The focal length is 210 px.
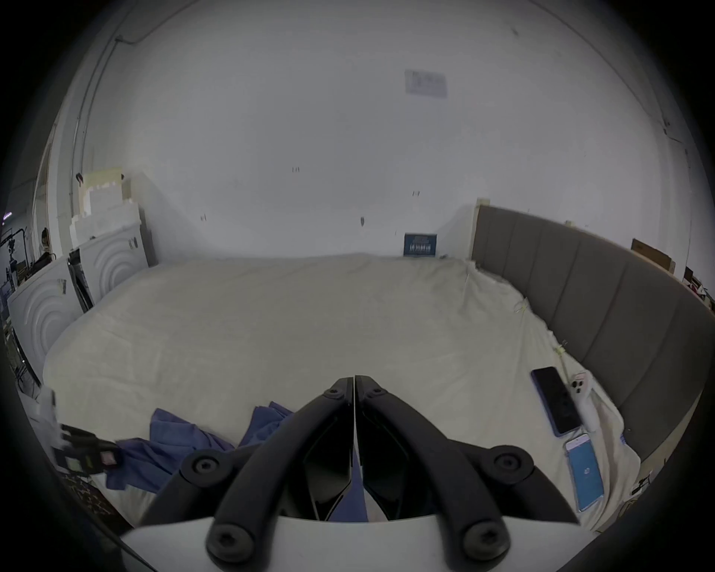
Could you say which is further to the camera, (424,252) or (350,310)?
(424,252)

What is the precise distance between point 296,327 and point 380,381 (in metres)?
0.254

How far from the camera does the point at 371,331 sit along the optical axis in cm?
49.8

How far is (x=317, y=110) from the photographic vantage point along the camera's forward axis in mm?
810

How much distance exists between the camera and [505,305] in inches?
21.82

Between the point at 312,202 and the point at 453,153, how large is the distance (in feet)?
2.544

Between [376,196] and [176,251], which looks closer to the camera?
[376,196]

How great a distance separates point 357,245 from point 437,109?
2.833ft

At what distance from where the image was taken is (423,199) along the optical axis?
995 millimetres

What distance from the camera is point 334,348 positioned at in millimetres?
449

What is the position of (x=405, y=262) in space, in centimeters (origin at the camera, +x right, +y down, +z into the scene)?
(22.1, -11.1, 96.5)

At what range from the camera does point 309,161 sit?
0.928m

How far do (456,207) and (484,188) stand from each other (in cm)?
21.0

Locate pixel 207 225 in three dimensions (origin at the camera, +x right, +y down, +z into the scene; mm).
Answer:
(-933, -378, 1068)

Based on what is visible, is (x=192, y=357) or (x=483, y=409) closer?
(x=483, y=409)

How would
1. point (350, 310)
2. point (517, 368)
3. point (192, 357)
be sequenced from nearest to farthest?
1. point (517, 368)
2. point (192, 357)
3. point (350, 310)

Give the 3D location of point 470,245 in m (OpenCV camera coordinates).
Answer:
(0.614, -0.224, 1.037)

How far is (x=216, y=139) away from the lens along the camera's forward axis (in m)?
0.845

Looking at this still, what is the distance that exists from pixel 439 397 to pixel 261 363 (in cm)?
35.6

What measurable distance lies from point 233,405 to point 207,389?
0.075 meters

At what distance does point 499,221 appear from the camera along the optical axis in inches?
28.59

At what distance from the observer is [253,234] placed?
1.092 m

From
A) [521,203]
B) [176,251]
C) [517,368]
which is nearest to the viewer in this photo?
[517,368]
